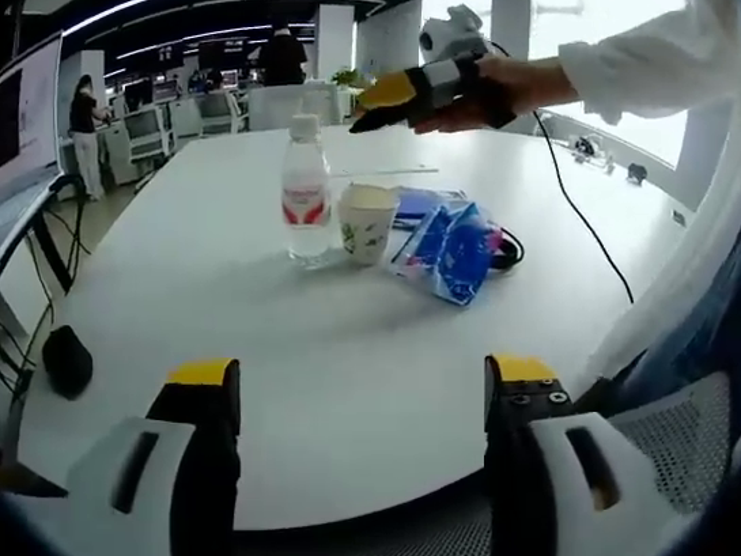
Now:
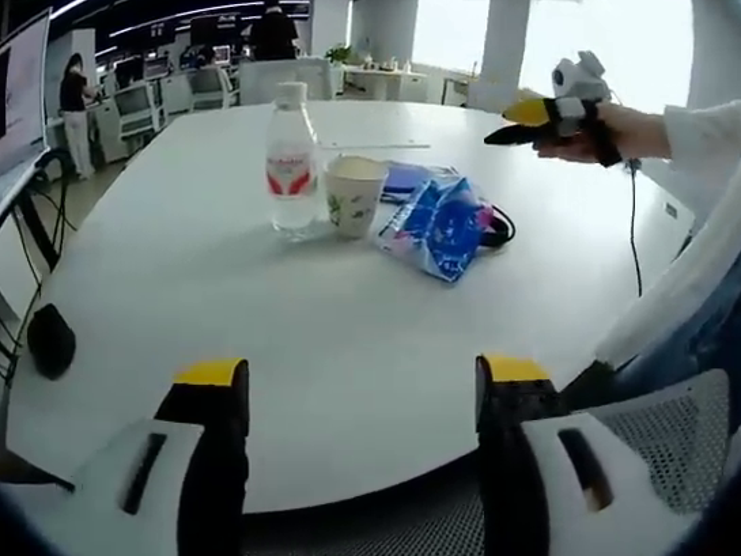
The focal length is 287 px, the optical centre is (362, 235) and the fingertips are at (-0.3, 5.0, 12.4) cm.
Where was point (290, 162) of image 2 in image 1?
[305, 193]
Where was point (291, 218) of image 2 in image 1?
[306, 246]
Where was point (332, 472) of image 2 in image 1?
[338, 488]
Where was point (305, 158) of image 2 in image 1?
[320, 189]
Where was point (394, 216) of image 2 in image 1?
[406, 243]
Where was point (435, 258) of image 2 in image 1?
[446, 282]
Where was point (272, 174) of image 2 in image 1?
[288, 205]
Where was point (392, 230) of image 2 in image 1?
[404, 256]
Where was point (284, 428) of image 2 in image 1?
[291, 446]
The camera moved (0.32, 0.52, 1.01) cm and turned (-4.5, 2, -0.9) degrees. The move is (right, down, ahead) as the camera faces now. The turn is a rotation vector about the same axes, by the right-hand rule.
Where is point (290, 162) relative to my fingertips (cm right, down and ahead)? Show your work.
Same point in image 1: (305, 193)
Lens distortion: small
Corrected for the turn = (305, 193) rotated by (4.5, -2, 0.9) degrees = (294, 168)
Shift in y = 168 − 162 = 6 px, too small to triangulate
Depth ≈ 26.8 cm
Right of the camera ≈ -7.1 cm
Down from the camera ≈ -7.1 cm
From the fingertips = (right, down, depth) − fingertips = (-7.1, -7.1, 26.8) − (-0.3, 5.0, 12.4) = (-6.8, -12.1, 14.4) cm
Would closing now pinch that exact spot? no
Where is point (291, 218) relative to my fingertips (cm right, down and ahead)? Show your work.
Same point in image 1: (306, 246)
Lens distortion: small
Corrected for the turn = (306, 246) rotated by (4.5, -2, 0.9) degrees = (296, 222)
Shift in x = 296 − 291 = 5 px, too small to triangulate
Depth ≈ 30.8 cm
Right of the camera ≈ -7.8 cm
Down from the camera ≈ -1.9 cm
From the fingertips = (right, down, depth) − fingertips = (-7.8, -1.9, 30.8) − (-0.3, 5.0, 12.4) = (-7.5, -6.9, 18.4) cm
Would closing now pinch that exact spot? no
